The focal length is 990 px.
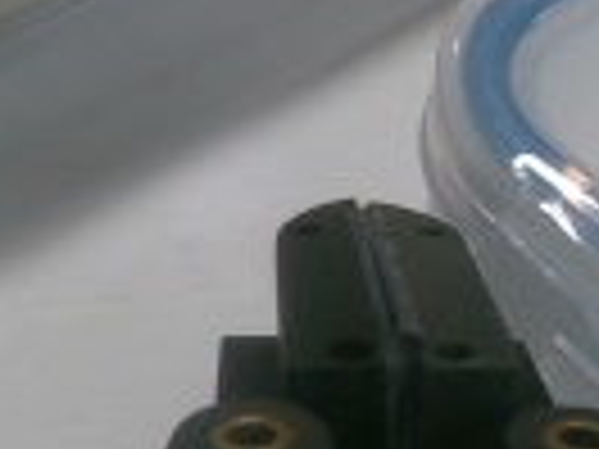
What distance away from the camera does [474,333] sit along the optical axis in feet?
0.298

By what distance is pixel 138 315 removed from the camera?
0.152 metres

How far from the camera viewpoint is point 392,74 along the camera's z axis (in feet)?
0.609

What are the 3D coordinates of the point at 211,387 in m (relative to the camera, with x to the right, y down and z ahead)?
(-0.013, 0.025, 0.146)

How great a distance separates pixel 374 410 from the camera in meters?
0.086

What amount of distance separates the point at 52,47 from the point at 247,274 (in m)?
0.058

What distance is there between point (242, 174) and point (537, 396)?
0.294 ft

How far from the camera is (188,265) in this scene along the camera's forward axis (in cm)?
15.8

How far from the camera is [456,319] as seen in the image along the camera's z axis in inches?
3.67

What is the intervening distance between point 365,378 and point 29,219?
0.297 feet

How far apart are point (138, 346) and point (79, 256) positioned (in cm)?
1.9

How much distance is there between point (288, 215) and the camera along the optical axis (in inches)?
6.51

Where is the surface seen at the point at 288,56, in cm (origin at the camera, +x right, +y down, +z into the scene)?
(-0.2, -3.1, 18.5)

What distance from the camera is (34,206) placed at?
0.162 m

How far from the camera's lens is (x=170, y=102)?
6.95 inches

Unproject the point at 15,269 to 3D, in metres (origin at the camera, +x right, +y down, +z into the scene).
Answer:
(-0.044, 0.007, 0.154)

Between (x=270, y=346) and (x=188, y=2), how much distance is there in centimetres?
11.0
